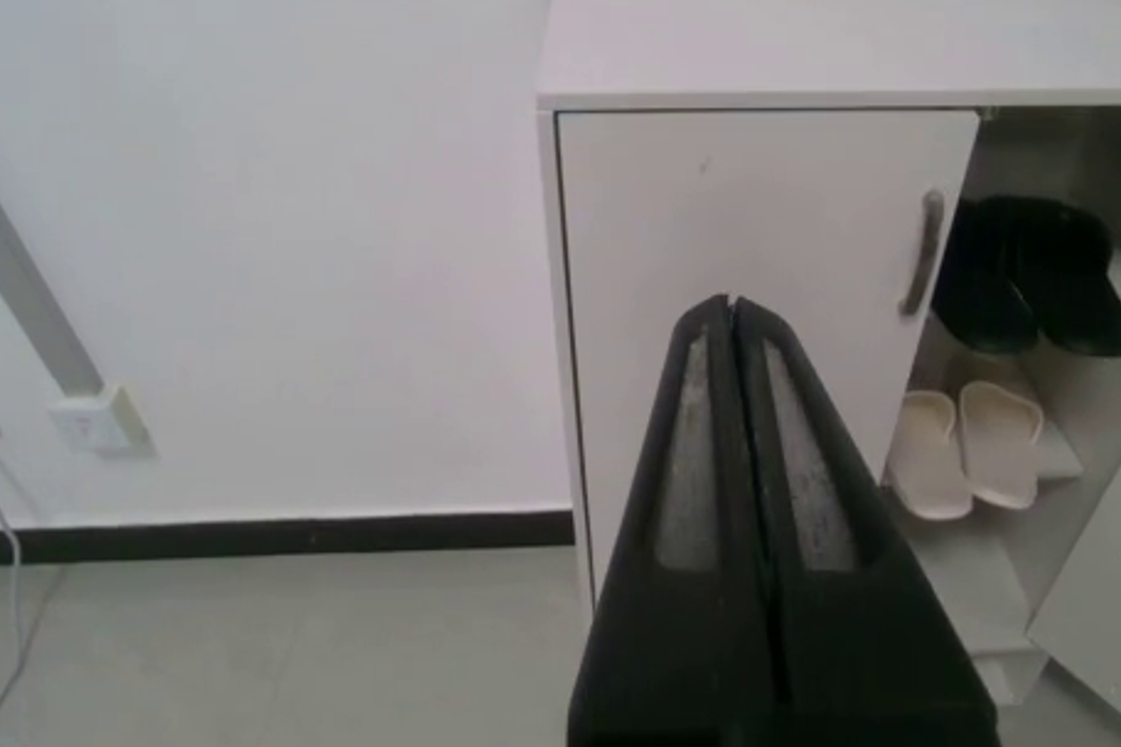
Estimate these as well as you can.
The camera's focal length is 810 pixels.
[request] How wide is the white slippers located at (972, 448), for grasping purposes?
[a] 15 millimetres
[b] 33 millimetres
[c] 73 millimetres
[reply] [c]
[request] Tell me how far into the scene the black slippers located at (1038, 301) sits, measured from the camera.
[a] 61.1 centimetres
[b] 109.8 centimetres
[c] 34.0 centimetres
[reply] [a]
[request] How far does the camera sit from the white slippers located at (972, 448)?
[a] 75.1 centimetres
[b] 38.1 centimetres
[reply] [a]
